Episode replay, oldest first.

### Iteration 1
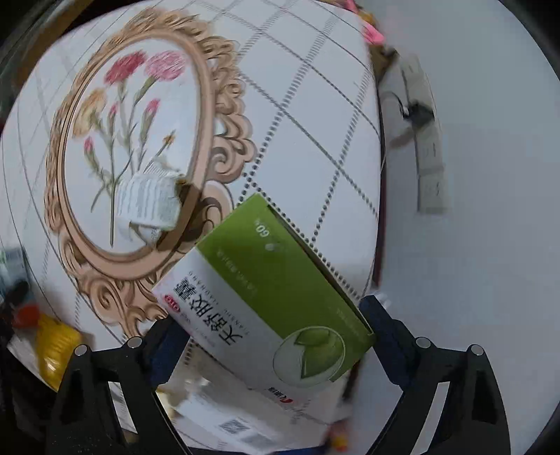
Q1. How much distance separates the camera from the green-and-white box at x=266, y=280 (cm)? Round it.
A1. about 7 cm

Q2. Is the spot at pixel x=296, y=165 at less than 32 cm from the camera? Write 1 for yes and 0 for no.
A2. 1

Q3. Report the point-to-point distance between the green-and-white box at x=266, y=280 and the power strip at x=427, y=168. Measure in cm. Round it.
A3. about 46 cm


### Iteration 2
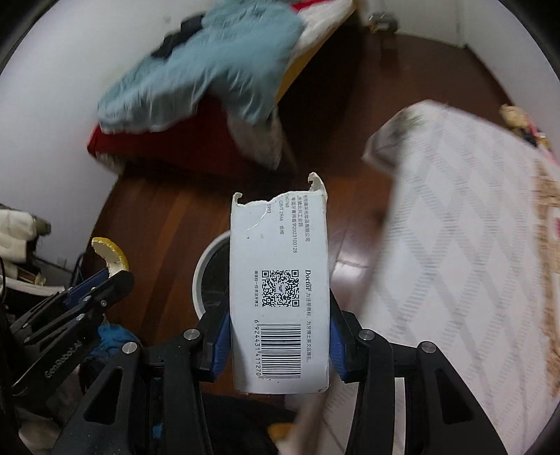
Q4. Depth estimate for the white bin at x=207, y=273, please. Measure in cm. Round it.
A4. about 49 cm

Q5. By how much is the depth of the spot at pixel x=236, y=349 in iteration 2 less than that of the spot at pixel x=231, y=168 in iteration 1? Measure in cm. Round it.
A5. 5 cm

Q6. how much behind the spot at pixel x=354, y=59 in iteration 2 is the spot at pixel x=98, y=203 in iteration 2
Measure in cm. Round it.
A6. about 21 cm

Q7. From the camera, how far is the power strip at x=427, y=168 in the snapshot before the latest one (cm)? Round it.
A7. about 36 cm

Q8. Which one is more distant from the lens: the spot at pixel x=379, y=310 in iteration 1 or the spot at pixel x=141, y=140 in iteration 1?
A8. the spot at pixel x=141, y=140 in iteration 1

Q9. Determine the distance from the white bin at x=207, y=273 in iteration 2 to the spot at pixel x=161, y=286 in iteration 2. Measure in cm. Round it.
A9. about 52 cm

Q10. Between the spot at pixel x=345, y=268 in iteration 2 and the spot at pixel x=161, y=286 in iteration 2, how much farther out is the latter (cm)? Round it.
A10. about 22 cm

